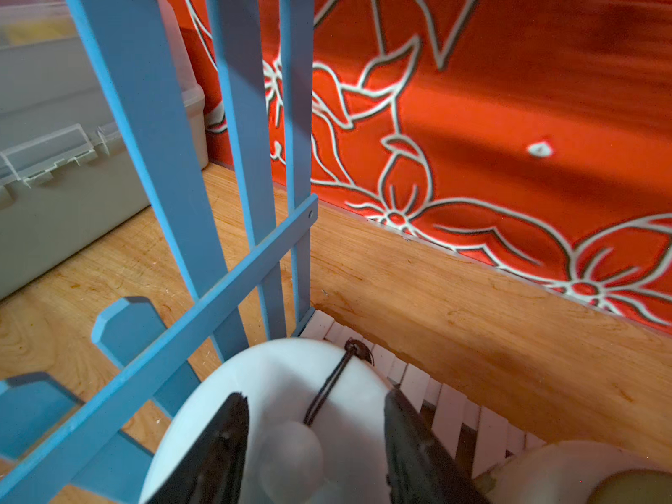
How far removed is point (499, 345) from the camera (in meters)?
0.299

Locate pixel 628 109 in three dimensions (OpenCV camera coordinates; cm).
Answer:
(25.0, -11.4, 26.0)

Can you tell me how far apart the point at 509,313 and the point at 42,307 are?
19.89 inches

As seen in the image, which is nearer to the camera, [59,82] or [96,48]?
[96,48]

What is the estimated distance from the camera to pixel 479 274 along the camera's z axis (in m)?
0.364

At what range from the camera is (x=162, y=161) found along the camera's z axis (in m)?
0.087

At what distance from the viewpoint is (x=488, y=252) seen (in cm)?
38.9

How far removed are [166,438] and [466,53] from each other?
0.363 metres

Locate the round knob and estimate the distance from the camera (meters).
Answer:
[290, 446], 0.087 meters

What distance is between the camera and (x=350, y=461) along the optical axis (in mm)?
100

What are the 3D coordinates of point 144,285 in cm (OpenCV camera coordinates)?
(-22.1, 3.5, 30.8)

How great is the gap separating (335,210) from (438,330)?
213 mm

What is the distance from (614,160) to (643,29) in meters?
0.099

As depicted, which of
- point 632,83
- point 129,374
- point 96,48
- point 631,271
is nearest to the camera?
point 96,48

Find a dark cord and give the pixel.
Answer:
[330,383]

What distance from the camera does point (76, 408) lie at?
0.325 ft

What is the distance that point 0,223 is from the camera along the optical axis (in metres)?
0.248

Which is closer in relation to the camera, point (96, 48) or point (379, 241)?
point (96, 48)

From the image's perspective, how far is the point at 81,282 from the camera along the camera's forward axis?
30.3 cm
